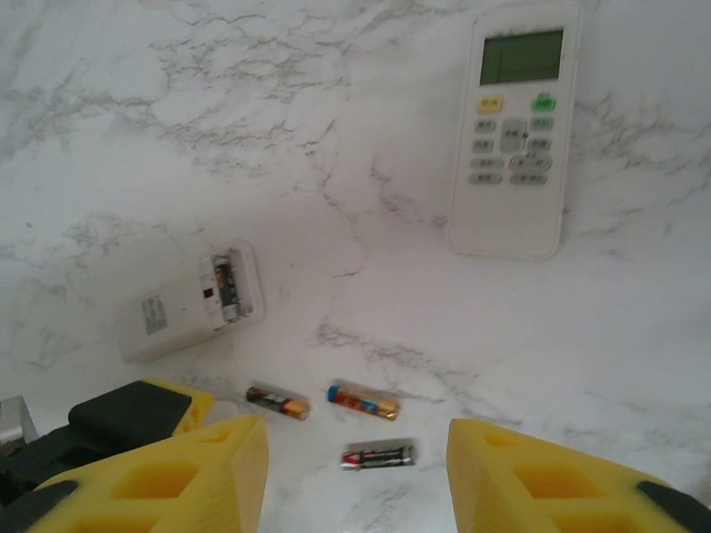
Q1. With pixel x growing to the right, is the white remote control's x-coordinate smaller or larger than the gripper's in the camera image?
A1. Larger

Q2. When the battery seen at (x=292, y=408) is pulled away from the white remote control, which side of the battery seen at (x=292, y=408) goes first, left or right?
A2. Left

